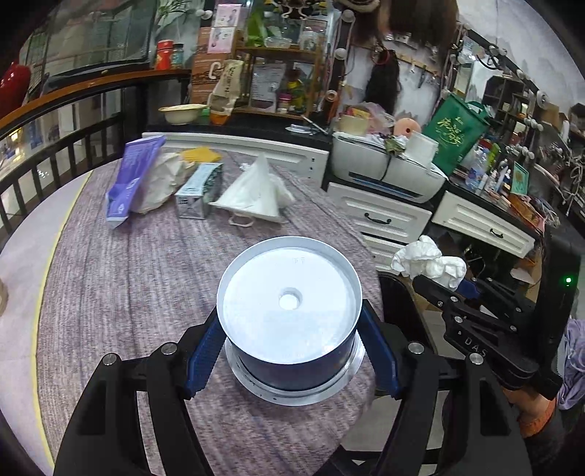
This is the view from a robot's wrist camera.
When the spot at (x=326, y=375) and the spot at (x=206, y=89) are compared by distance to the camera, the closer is the spot at (x=326, y=375).
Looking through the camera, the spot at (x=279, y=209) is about 38.3 centimeters away.
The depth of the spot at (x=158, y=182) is 30.7 centimeters.
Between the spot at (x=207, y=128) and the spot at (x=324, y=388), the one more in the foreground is the spot at (x=324, y=388).
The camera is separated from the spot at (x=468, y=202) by 69.3 centimeters.
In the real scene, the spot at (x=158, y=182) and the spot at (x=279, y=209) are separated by 21.3 centimeters, point to point.
